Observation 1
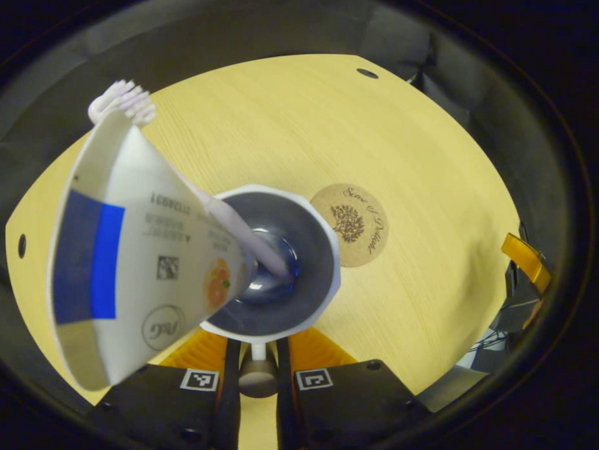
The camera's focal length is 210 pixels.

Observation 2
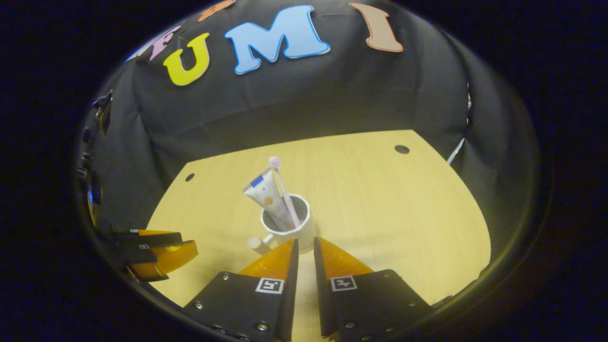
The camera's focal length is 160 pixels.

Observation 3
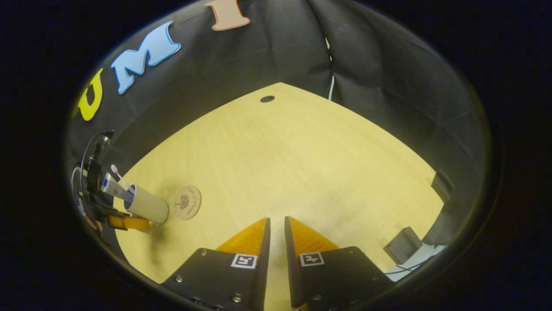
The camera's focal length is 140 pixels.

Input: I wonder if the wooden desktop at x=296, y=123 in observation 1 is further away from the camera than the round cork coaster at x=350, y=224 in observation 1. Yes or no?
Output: Yes.
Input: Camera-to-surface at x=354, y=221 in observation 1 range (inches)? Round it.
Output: Roughly 9 in from the viewpoint.
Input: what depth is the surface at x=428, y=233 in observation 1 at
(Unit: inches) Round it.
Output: The surface at x=428, y=233 in observation 1 sits about 10 in away.
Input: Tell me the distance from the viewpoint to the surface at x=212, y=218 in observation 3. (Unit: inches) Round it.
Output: 9 in or so.
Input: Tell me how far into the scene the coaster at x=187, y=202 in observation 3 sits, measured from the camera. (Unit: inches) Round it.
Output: About 10 in from the camera.
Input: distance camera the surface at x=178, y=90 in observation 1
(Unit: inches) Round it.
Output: Roughly 10 in.
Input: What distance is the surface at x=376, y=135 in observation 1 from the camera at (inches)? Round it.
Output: Around 11 in.
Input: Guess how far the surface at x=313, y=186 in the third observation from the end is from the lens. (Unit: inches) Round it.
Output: Close to 9 in.
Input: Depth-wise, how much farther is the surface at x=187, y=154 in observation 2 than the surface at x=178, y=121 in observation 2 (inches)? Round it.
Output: It's 6 in farther away.
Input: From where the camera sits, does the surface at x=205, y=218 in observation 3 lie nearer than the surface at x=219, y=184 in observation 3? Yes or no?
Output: Yes.
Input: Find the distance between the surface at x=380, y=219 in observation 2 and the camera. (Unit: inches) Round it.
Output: Approximately 11 in.
